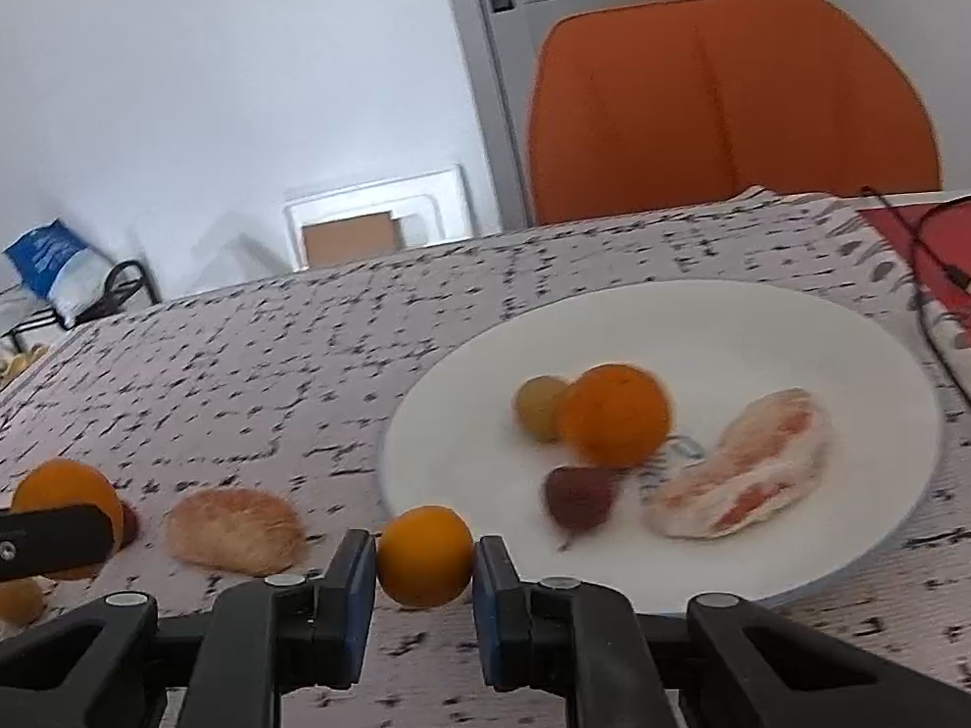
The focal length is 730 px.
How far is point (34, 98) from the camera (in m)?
1.82
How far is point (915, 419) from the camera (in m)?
0.21
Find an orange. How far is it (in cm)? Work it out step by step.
Position in the image: (612, 414)
Endpoints: (577, 454), (654, 377)
Apparent size = √((654 − 577)² + (454 − 377)²) = 109 px
Actual size ≈ 4.1 cm
Depth = focal length × actual size / apparent size = 730 × 4.1 / 109 = 27.5 cm
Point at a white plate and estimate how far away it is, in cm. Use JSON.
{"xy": [727, 344], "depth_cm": 30.8}
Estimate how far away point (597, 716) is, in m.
0.06
